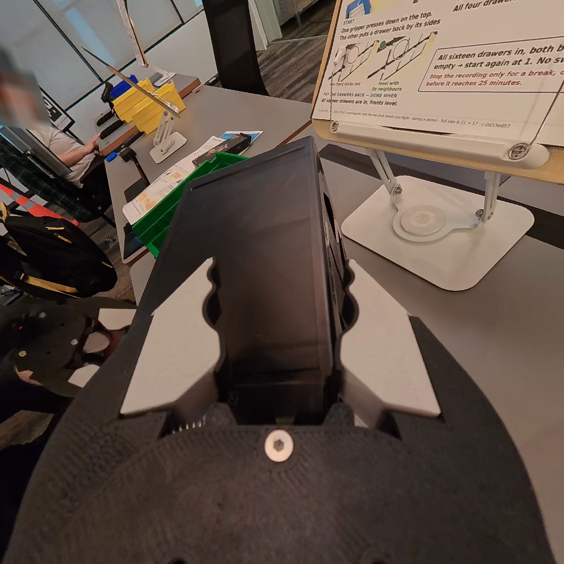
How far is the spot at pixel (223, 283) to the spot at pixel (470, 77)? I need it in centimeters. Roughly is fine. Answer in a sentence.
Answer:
The distance of the spot at pixel (223, 283) from the spot at pixel (470, 77) is about 28 centimetres.
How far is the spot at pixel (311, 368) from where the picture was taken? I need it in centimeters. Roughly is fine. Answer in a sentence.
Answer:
In this image, the depth of the spot at pixel (311, 368) is roughly 12 centimetres.
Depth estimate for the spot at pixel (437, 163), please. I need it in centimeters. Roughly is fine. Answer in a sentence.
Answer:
The range from the camera to the spot at pixel (437, 163) is 43 centimetres.
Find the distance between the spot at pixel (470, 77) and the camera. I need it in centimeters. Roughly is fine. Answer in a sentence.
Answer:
From where the picture was taken, the spot at pixel (470, 77) is about 21 centimetres away.
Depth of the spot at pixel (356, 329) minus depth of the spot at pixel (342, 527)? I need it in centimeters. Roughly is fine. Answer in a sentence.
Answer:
The additional distance from the camera to the spot at pixel (356, 329), beyond the spot at pixel (342, 527), is 4 centimetres.
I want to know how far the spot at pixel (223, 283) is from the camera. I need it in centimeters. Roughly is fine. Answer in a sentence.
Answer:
The z-distance from the camera to the spot at pixel (223, 283) is 17 centimetres.
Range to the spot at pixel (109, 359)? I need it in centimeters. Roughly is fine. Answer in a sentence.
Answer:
The camera's distance to the spot at pixel (109, 359) comes out to 7 centimetres.
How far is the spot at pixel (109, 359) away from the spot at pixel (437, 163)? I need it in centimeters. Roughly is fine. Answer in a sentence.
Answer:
As the crow flies, the spot at pixel (109, 359) to the spot at pixel (437, 163) is 55 centimetres.
